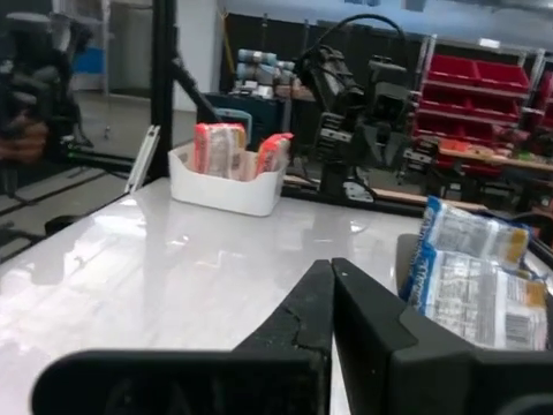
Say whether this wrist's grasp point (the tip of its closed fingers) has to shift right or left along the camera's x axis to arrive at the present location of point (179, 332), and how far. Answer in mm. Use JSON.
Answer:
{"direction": "left", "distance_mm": 105}

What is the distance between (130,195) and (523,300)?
1.934ft

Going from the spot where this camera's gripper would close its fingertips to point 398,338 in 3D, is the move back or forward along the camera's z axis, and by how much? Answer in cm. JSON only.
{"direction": "back", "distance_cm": 4.8}

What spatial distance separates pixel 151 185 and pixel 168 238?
23.0 cm

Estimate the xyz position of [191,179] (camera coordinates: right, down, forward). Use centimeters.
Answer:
(-14.1, -4.7, 62.9)

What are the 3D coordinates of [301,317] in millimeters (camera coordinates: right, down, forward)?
(5, 20, 69)

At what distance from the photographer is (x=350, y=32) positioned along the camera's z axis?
168.30 inches

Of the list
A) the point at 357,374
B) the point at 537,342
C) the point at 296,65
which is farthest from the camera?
the point at 296,65

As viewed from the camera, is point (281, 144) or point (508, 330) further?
point (281, 144)

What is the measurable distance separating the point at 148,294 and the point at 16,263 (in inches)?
5.99

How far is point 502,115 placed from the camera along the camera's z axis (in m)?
3.81

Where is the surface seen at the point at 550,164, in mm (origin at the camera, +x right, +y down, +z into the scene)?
(2110, -334, 2769)

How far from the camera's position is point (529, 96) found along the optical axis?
12.618 ft

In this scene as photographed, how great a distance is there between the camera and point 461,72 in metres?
3.80

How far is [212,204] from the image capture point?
0.64m

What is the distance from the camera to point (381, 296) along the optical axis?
77 millimetres

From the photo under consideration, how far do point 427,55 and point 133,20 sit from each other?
333.2 cm

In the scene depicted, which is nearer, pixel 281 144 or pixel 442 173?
pixel 281 144

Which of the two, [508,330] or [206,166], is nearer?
[508,330]

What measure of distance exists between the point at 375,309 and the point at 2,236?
47.9 cm

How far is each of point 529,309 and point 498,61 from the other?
175.94 inches

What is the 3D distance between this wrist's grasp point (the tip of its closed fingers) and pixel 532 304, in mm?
270

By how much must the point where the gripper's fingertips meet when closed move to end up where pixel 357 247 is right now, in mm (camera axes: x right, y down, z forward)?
(111, 42, 465)

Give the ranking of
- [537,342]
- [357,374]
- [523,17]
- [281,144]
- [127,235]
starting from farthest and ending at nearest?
1. [523,17]
2. [281,144]
3. [127,235]
4. [537,342]
5. [357,374]

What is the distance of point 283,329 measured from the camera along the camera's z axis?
0.212 ft

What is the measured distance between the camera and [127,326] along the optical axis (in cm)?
34.3

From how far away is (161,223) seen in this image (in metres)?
0.56
